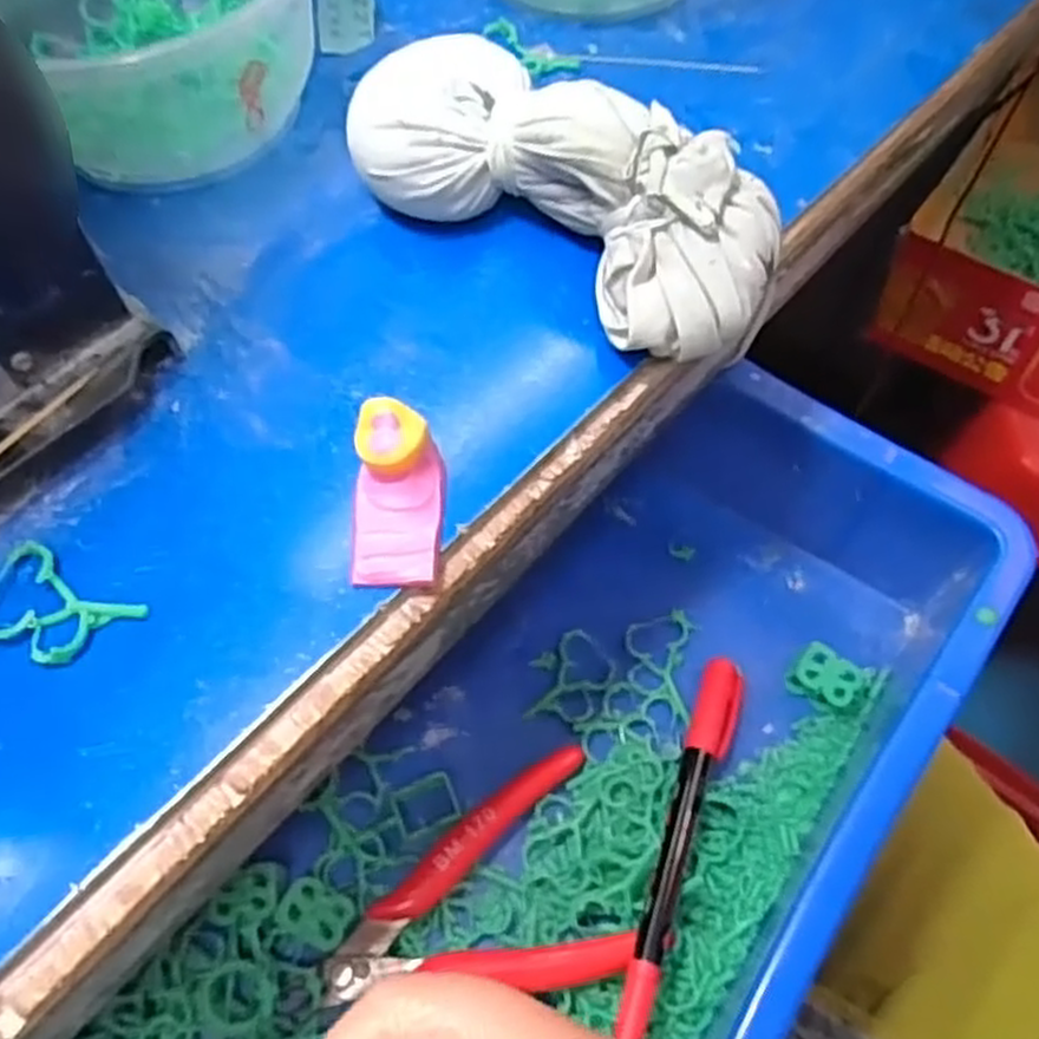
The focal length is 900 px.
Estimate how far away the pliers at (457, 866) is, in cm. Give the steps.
Edge pixels: (330, 959), (633, 959)
Physical span across the line of sight ≈ 10.3 cm
Span in pixels = 633 - 330 = 303 px
Depth = focal length · physical span / span in pixels = 900 · 10.3 / 303 = 30.6 cm
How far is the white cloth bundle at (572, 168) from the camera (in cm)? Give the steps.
Edge pixels: (349, 100), (773, 285)
Physical span across the line of sight ≈ 13.7 cm
Span in pixels = √((773 - 349)² + (285 - 100)²) = 463 px
Depth = focal length · physical span / span in pixels = 900 · 13.7 / 463 = 26.6 cm
